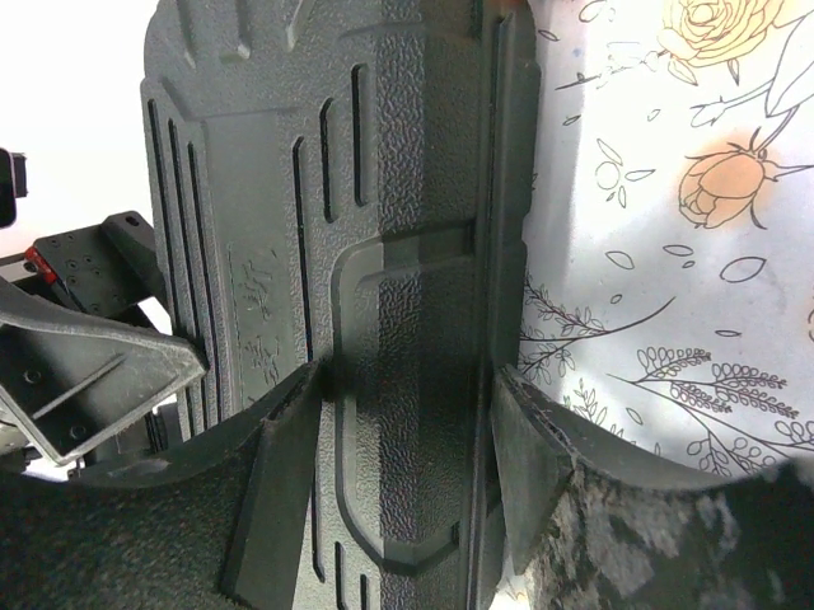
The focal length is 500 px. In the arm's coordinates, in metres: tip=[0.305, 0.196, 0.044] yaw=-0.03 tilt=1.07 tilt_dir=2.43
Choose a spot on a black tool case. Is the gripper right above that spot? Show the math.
Black tool case: at (340, 145)
Spot straight below the gripper: (409, 372)
Error right in the picture ≈ -0.002 m
Error up in the picture ≈ 0.064 m
Picture right, in the arm's axes = (cos(yaw), sin(yaw)) = (cos(-0.03), sin(-0.03)) = (1.000, -0.030)
Picture up, in the arm's axes = (-sin(yaw), cos(yaw)) = (0.030, 1.000)
Move = error right * picture right + error up * picture up = -0.002 * (1.000, -0.030) + 0.064 * (0.030, 1.000) = (0.000, 0.064) m
Target = tip + move = (0.305, 0.196) + (0.000, 0.064) = (0.305, 0.260) m
Length of the move = sqrt(0.000^2 + 0.064^2) = 0.064 m
Lined up (within 0.02 m)? 0.064 >= 0.02, so no
